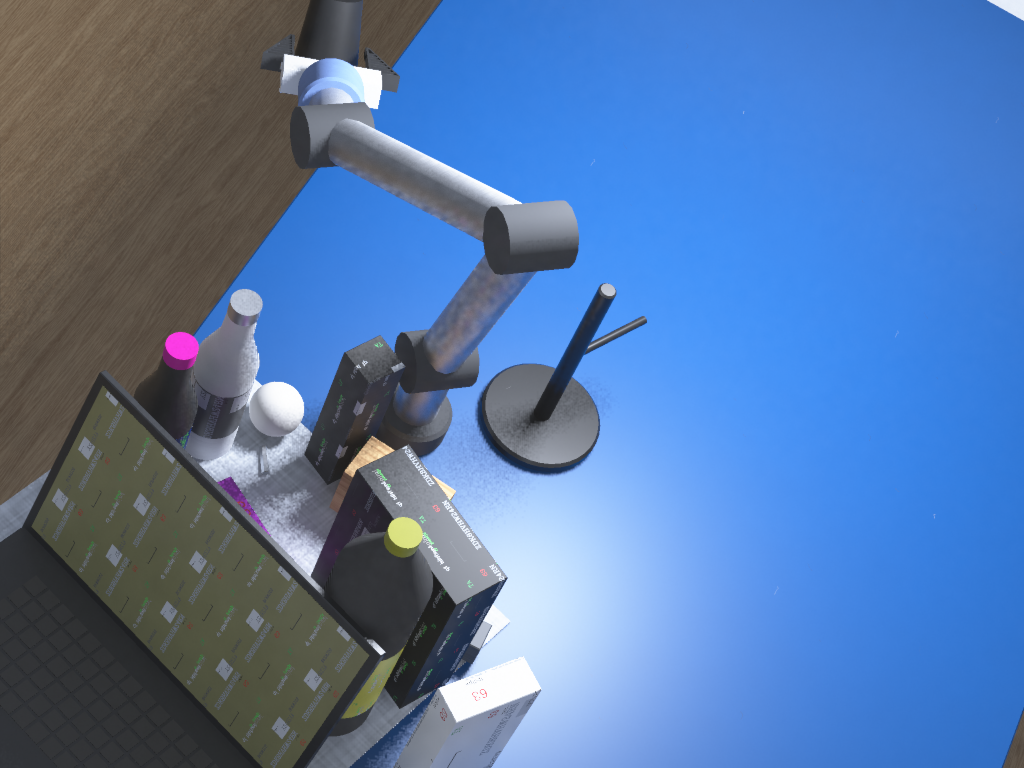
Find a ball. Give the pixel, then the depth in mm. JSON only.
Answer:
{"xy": [276, 409], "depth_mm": 2310}

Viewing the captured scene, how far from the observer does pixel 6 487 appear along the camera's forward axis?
3.210m

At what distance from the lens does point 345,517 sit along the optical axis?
2.157m

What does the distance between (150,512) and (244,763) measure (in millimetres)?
248

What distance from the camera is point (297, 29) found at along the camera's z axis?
3.820m

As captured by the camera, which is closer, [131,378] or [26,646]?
[26,646]

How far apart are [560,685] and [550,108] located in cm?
74.3

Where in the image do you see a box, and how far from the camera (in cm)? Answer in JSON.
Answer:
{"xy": [353, 407], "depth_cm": 223.1}

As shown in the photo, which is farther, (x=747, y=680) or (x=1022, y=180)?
(x=1022, y=180)

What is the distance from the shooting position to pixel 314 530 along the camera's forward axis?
2.305 m

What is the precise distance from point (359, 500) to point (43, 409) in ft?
4.216

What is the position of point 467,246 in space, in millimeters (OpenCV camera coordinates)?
(-49, -151, 2560)

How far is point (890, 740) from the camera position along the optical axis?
2.360 m

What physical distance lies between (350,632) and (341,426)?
1.030 feet

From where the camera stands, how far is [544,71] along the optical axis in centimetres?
273.6

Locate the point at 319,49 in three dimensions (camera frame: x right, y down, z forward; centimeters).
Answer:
(-20.4, -35.5, 247.8)

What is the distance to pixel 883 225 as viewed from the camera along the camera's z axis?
9.027 ft

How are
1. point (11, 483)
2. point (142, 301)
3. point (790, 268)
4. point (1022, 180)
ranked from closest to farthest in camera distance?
1. point (790, 268)
2. point (1022, 180)
3. point (11, 483)
4. point (142, 301)

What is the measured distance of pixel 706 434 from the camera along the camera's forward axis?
8.231 feet
